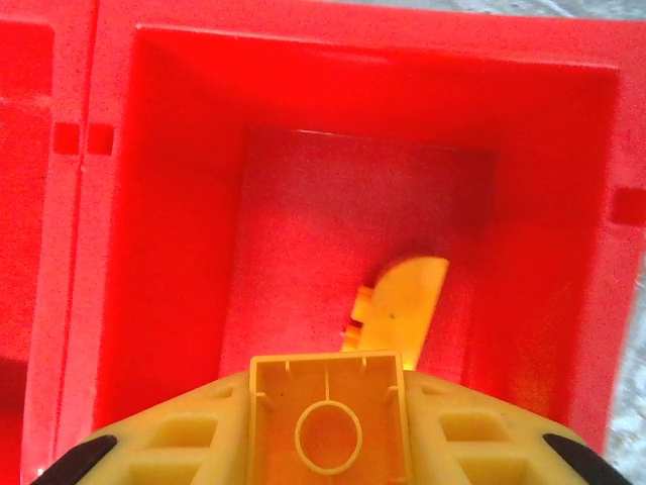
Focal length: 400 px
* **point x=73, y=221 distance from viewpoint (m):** 0.090
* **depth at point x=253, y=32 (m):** 0.083
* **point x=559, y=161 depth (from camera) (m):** 0.099
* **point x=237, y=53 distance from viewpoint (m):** 0.092
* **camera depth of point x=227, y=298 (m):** 0.163
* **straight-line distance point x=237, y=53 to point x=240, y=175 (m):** 0.068
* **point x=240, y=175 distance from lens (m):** 0.156
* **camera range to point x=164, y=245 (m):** 0.110
